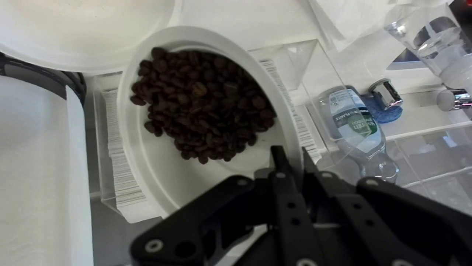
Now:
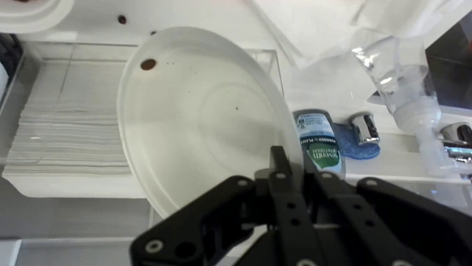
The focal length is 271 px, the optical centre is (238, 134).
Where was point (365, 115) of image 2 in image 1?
[385, 82]
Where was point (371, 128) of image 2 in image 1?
[393, 93]
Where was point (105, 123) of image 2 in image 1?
hidden
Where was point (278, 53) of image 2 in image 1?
[320, 41]
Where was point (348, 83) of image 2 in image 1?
[373, 56]
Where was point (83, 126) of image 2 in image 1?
hidden
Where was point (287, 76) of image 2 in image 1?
[323, 60]
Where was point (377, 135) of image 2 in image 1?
[399, 97]
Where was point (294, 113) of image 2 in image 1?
[323, 93]
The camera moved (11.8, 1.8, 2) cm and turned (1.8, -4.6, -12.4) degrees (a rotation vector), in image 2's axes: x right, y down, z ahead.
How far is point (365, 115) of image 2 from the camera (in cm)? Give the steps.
Match in image 1: (385, 82)
Lens distortion: small
With the camera's turn undone = (385, 82) rotated by (-1.8, 4.6, 12.4) degrees = (421, 125)
Parallax in x = 421 − 365 = 56 px
Pixels from centre = 421 − 238 = 183 px
Depth = (focal length × move right − pixels from centre × move ahead) ÷ parallax = (271 × 11.8 − 183 × 2) ÷ 56 = (3197.8 − 366) ÷ 56 = 2831.8 ÷ 56 = 50.6 cm
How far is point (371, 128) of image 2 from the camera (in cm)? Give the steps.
Match in image 1: (393, 93)
Lens distortion: small
With the camera's turn undone = (393, 93) rotated by (-1.8, 4.6, 12.4) degrees = (427, 138)
Parallax in x = 427 − 371 = 56 px
Pixels from centre = 427 − 238 = 189 px
Depth = (focal length × move right − pixels from centre × move ahead) ÷ parallax = (271 × 11.8 − 189 × 2) ÷ 56 = (3197.8 − 378) ÷ 56 = 2819.8 ÷ 56 = 50.4 cm
